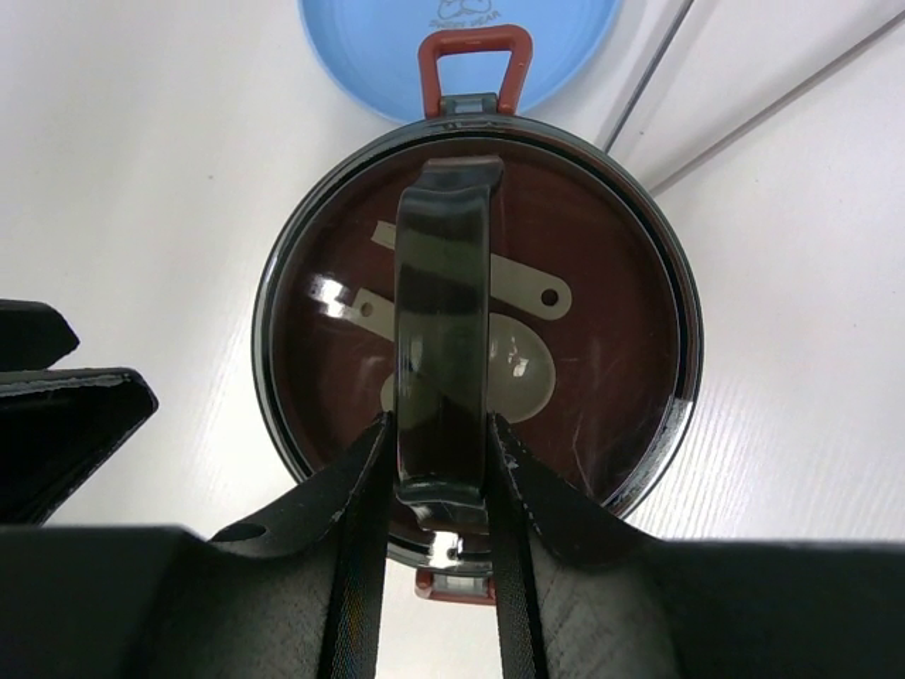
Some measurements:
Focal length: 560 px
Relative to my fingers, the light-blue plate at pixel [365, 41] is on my left.
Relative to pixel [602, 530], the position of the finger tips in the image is higher.
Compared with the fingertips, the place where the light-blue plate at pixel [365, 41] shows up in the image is higher.
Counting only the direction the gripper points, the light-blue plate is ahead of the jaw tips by 29.9 cm.
